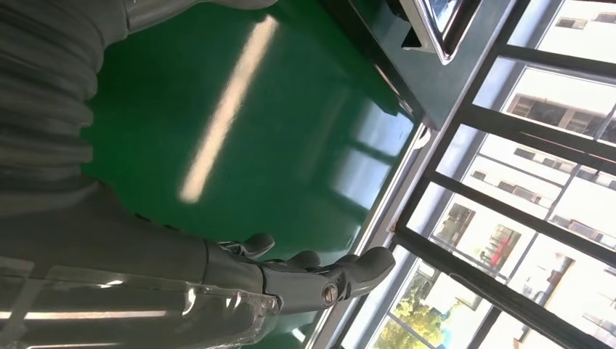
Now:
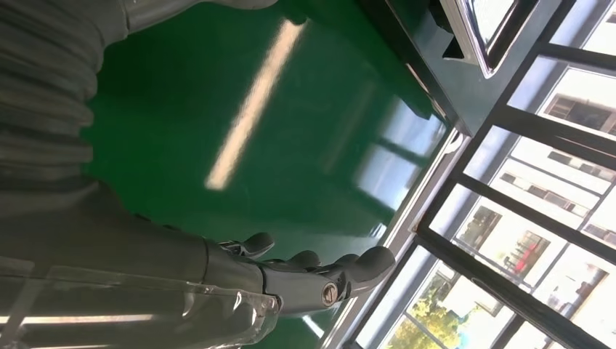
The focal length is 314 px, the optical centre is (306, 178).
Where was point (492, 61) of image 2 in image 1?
[448, 46]
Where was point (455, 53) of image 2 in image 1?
[413, 42]
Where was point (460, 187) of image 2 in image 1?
[434, 185]
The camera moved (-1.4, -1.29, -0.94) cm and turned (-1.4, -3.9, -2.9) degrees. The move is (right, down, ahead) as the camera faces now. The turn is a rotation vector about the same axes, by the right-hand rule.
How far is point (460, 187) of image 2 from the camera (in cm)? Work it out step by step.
Same point in image 1: (434, 185)
Lens distortion: small
With the camera's turn undone = (434, 185) rotated by (1.4, 3.9, 2.9) degrees = (459, 185)
Shift in y = 185 − 187 = -2 px, too small to triangulate
Depth ≈ 224.4 cm
